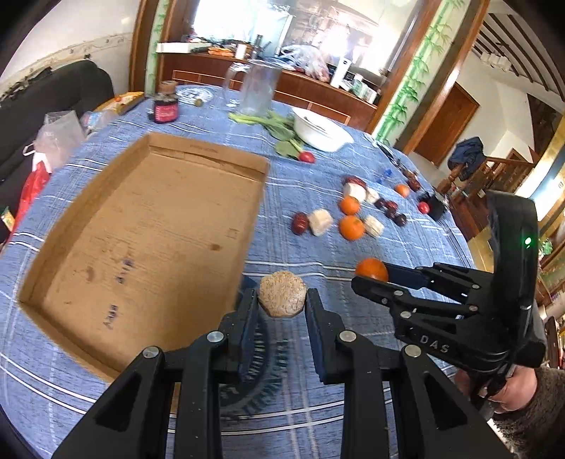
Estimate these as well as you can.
Along the viewing direction, how far away is the orange located at 372,270? Tell me briefly.
Answer: I'd estimate 179 millimeters.
Give a pixel on the open cardboard tray, and its distance along the optical axis in millimeters.
Answer: 141,226, 207 millimeters
The spot at 422,116 and the spot at 260,344: which of them is farther from the lens? Tell me briefly.
Answer: The spot at 422,116 is further.
